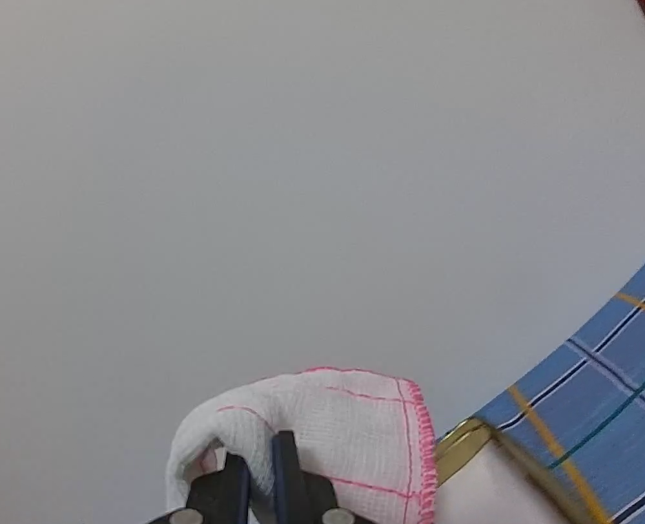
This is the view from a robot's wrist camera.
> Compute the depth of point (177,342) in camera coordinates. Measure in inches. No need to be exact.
14 in
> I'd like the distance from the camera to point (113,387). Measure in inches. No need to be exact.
14 in
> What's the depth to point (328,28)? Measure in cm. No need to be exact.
29 cm
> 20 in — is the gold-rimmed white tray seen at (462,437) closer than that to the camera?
Yes
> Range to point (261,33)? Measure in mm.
295 mm
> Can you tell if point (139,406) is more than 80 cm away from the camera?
No
